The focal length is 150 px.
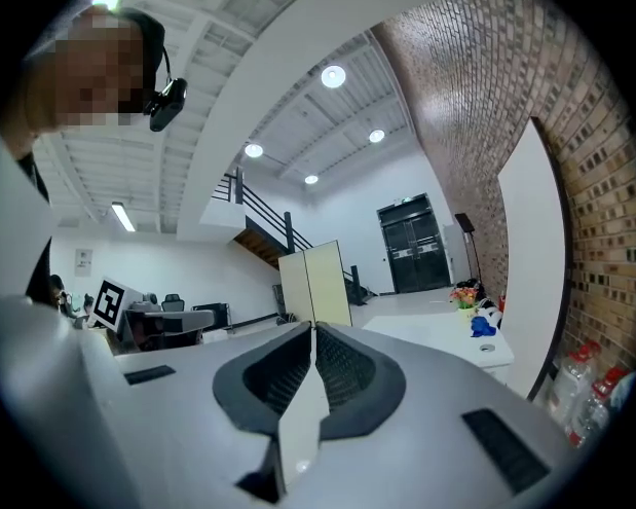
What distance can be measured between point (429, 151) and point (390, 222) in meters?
2.789

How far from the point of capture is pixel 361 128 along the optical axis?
4.583 meters

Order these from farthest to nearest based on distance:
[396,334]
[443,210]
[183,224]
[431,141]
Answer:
[443,210] > [431,141] > [183,224] > [396,334]

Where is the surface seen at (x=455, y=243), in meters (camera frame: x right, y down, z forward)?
(3.755, -0.272, 3.417)

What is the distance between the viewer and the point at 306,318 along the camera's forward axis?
349.5cm

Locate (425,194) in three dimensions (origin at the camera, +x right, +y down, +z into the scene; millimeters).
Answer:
(3805, -2060, 4596)

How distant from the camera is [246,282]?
445.2 centimetres

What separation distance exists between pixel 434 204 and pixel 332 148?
14.457 ft

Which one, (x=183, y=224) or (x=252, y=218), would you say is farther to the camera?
(x=252, y=218)

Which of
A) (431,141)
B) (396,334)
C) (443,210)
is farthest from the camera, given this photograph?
(443,210)

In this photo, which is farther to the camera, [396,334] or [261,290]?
[261,290]

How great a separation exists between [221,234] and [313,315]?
294.3cm

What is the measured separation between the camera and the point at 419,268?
484.6 cm

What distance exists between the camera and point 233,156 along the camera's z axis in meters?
1.358

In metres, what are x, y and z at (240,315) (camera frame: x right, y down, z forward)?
(-2.229, 1.782, 4.076)

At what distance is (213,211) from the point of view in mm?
2796

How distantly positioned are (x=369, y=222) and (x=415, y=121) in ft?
12.787

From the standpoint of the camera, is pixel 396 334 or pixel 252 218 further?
pixel 252 218

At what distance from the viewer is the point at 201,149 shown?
3.720ft

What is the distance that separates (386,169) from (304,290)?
552.1 centimetres

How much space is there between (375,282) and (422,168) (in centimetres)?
465.5

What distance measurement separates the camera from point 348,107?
3.709 meters

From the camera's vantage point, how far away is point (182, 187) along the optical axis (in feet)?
6.452
